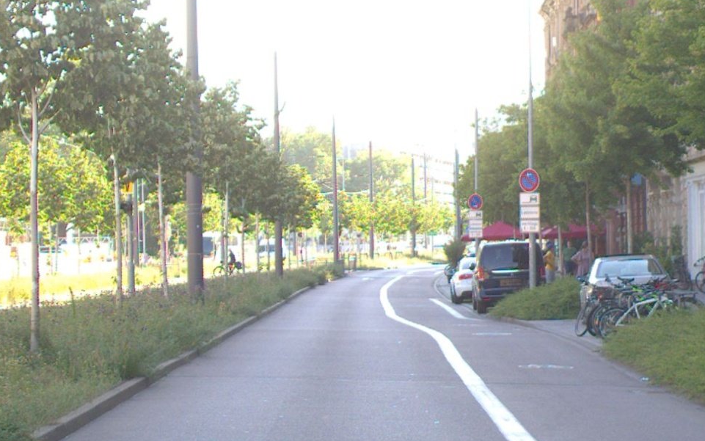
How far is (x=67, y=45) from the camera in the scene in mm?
28266

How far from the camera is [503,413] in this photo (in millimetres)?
25771

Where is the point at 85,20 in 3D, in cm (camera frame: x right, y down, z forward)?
(-304, -225, 2872)

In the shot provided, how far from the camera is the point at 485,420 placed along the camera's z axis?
2439cm

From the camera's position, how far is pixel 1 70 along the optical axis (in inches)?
1165

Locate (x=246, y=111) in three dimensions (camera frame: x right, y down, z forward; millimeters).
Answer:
(-2494, -2553, 59383)

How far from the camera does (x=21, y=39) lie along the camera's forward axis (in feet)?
94.9

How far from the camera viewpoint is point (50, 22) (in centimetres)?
2822

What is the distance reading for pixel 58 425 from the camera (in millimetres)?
20639

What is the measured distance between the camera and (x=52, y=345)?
1148 inches

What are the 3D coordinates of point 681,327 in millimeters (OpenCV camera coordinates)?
(4905, 1589, 37376)

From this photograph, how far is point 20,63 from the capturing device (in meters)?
28.9
